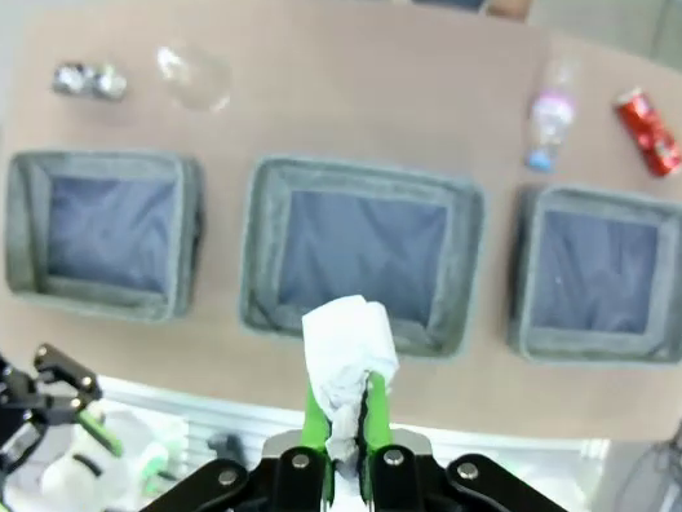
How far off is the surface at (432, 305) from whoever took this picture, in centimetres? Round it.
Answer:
63 centimetres
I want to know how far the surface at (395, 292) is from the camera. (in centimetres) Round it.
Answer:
63 centimetres
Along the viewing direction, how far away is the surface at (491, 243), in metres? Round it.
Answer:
0.62 metres
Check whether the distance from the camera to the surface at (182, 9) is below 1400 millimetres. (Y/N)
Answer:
Y
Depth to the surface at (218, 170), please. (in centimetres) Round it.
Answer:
63 centimetres
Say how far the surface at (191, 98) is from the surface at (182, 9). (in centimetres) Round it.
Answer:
16 centimetres
